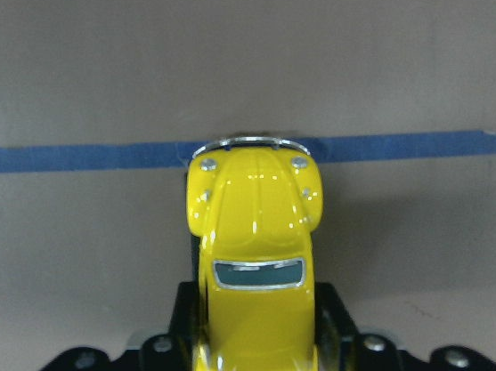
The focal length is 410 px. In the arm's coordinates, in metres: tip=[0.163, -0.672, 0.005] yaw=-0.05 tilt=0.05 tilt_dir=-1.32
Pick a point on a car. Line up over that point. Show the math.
Car: pixel (256, 219)
Where the gripper would land: (255, 306)
Gap right in the picture ~ -0.001 m
Gap up in the picture ~ 0.040 m
Picture right, in the arm's axes = (cos(yaw), sin(yaw)) = (cos(-0.05), sin(-0.05)) = (0.999, -0.050)
Picture up, in the arm's axes = (-sin(yaw), cos(yaw)) = (0.050, 0.999)
Move = gap right * picture right + gap up * picture up = -0.001 * (0.999, -0.050) + 0.040 * (0.050, 0.999) = (0.001, 0.040) m
Goal = tip + move = (0.163, -0.672) + (0.001, 0.040) = (0.164, -0.632) m
Distance to move = sqrt(0.001**2 + 0.040**2) = 0.040 m
Lined up to begin with (within 0.02 m)? 0.040 >= 0.02, so no
